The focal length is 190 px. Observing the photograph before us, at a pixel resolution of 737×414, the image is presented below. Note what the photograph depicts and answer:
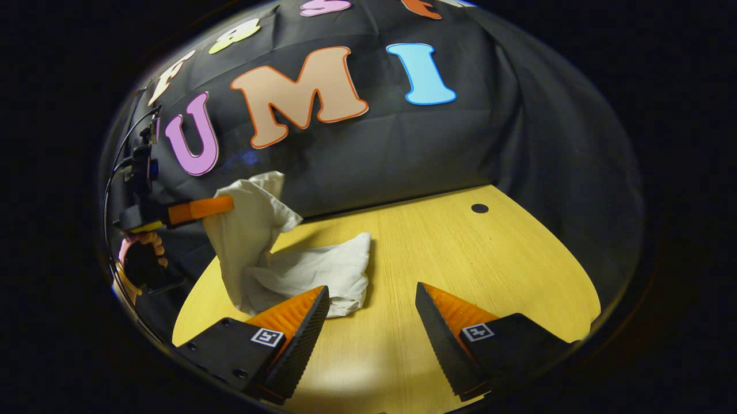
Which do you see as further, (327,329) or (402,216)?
(402,216)

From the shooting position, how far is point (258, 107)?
1.198 ft

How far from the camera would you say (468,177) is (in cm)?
52.7

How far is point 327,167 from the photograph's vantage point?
0.488 meters

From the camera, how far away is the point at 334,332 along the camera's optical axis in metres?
0.249

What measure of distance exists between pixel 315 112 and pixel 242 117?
23.2cm

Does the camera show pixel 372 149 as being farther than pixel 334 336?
Yes

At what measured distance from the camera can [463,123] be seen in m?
0.434

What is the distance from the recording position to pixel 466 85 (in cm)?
37.5

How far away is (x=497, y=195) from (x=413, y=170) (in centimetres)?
33.7

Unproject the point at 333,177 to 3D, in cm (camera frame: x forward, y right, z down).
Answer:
(50.3, -10.2, -11.0)

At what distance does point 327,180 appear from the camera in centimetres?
50.8

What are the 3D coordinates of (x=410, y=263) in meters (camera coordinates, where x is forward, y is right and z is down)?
(0.382, 0.090, 0.127)

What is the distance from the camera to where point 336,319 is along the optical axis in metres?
0.277

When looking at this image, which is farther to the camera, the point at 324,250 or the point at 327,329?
the point at 324,250

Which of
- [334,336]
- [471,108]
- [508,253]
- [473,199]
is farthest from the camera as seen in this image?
[473,199]

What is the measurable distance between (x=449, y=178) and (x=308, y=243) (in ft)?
1.574

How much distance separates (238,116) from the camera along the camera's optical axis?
367 millimetres

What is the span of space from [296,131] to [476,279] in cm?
58.4

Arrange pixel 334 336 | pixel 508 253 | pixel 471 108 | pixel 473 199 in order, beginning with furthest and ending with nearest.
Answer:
pixel 473 199 > pixel 471 108 > pixel 508 253 > pixel 334 336

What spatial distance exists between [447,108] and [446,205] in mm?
343

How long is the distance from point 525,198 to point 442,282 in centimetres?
61.1

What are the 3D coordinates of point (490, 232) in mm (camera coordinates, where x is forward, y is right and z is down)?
(405, 316, 60)
